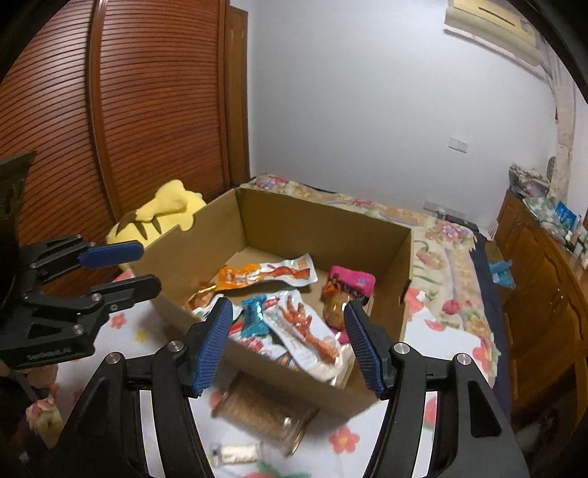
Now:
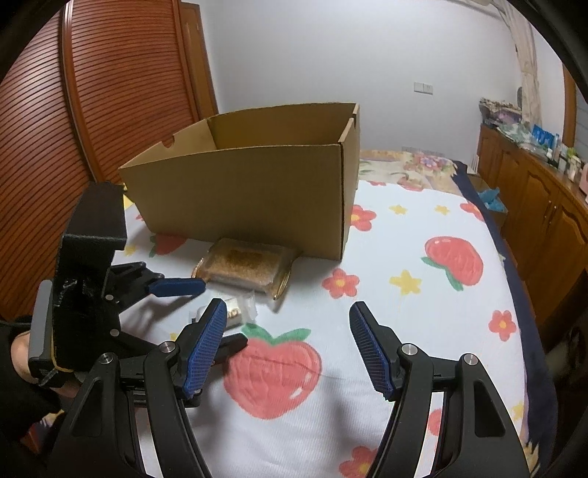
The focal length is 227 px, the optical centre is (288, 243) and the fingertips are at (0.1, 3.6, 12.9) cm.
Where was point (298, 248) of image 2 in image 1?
[316, 407]
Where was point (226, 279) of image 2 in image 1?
[246, 424]
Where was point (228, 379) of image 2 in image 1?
out of view
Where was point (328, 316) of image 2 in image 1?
[327, 466]
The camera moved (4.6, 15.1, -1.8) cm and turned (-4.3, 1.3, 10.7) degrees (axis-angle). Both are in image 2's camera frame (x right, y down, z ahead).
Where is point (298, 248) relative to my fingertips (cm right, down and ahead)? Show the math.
Same point in image 1: (316, 407)
Lens distortion: too large to triangulate
Depth by eye ≈ 23.1 cm
Right of the camera = (x − centre x) × depth / focal length = (298 − 288) × 23.1 / 227 = 1.0 cm
Down from the camera = (y − centre y) × depth / focal length = (248 − 243) × 23.1 / 227 = 0.5 cm
From the fingertips = (right, down, depth) − fingertips = (1.0, 0.5, 23.1) − (0.1, 3.6, 12.9) = (0.9, -3.1, 10.2) cm
Between the fingers? no
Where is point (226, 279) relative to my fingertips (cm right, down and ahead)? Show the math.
Same point in image 1: (246, 424)
Lens distortion: too large to triangulate
Depth by eye ≈ 21.2 cm
Right of the camera ≈ -6.0 cm
Down from the camera ≈ 3.5 cm
From the fingertips = (right, down, depth) − fingertips = (-6.0, 3.5, 21.2) − (0.1, 3.6, 12.9) = (-6.1, -0.1, 8.3) cm
Between the fingers? no
